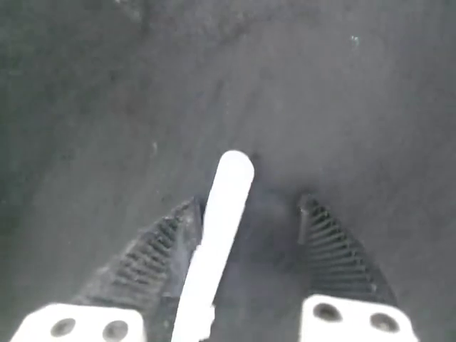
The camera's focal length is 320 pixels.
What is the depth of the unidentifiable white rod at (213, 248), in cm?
12.4
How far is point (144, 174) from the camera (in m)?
0.12
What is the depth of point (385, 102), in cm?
11.6
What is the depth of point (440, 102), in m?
0.12
